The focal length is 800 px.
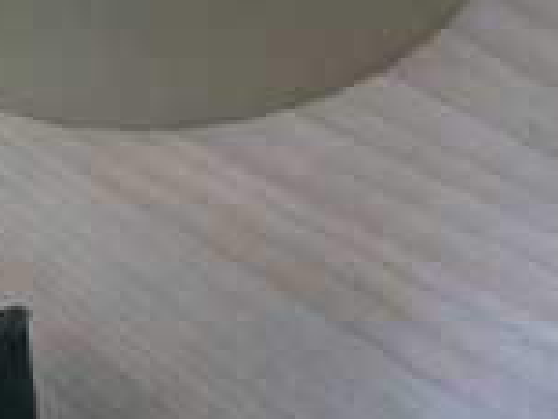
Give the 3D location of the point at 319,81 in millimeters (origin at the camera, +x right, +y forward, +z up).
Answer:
(7, 133, 21)

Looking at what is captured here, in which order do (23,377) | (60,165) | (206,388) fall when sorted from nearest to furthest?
(23,377) < (206,388) < (60,165)

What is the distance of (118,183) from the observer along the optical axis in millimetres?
126

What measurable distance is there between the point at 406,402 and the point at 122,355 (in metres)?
0.040

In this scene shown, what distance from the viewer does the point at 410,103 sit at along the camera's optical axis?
136 millimetres

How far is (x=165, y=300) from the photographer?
11.4cm

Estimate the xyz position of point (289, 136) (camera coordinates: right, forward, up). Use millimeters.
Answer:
(2, 132, 12)

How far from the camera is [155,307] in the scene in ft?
0.372

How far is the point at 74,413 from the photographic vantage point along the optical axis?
104mm

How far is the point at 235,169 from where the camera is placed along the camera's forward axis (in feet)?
0.419

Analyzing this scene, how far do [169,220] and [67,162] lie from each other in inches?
0.80

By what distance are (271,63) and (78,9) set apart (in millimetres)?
30

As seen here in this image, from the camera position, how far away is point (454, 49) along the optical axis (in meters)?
0.143

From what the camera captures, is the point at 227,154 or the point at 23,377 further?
the point at 227,154

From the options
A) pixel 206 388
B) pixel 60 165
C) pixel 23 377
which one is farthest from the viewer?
pixel 60 165

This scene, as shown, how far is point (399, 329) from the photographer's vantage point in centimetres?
11.2

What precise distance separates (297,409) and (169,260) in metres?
0.030

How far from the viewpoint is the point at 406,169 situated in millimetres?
128

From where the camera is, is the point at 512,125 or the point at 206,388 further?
the point at 512,125

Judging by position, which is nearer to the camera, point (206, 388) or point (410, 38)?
point (206, 388)

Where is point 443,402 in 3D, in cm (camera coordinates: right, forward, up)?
(2.2, 10.5, -2.6)
